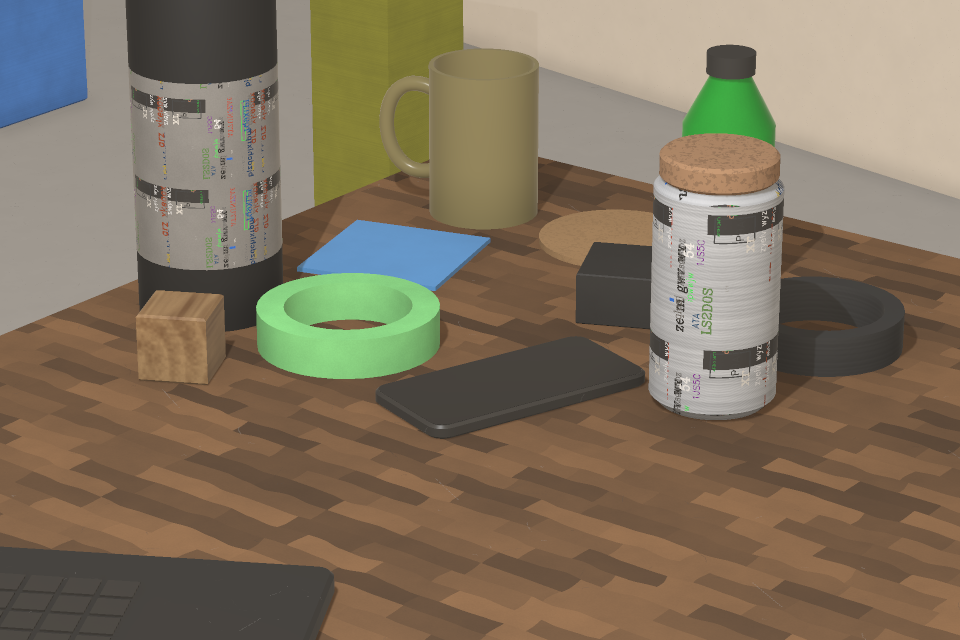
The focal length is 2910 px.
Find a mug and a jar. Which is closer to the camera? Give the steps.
Mug: at (475, 137), depth ≈ 188.2 cm
Jar: at (716, 276), depth ≈ 158.0 cm
Depths: 158.0 < 188.2
Closer: jar
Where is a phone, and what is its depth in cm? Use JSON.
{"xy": [509, 386], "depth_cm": 164.1}
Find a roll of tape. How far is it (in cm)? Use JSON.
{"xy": [838, 345], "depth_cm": 166.9}
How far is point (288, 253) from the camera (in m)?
1.863
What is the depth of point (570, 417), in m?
1.621
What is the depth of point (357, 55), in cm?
353.4
